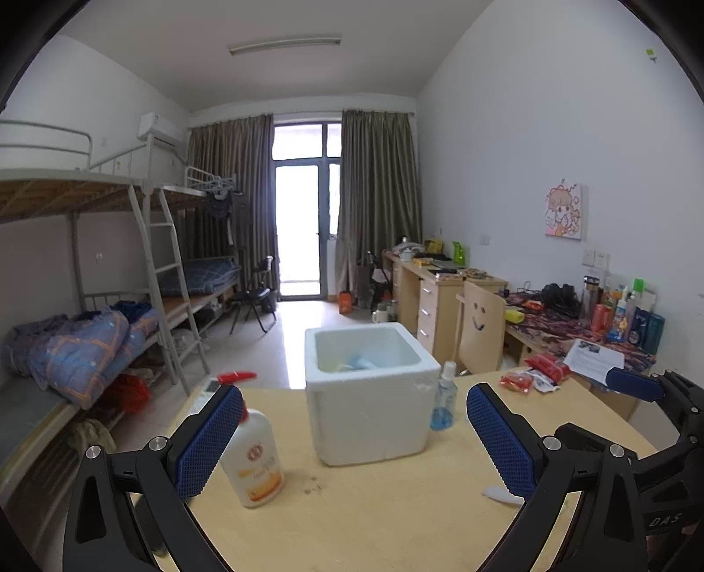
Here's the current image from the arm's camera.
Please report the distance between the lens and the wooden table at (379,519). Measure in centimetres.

26.1 centimetres

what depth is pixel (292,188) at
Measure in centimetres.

343.9 centimetres

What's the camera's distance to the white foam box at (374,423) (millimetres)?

333 millimetres

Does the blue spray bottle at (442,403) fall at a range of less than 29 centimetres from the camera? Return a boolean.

false

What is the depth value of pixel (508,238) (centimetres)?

163.4 centimetres

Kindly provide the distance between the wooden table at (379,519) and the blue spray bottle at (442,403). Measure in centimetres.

21.7 centimetres

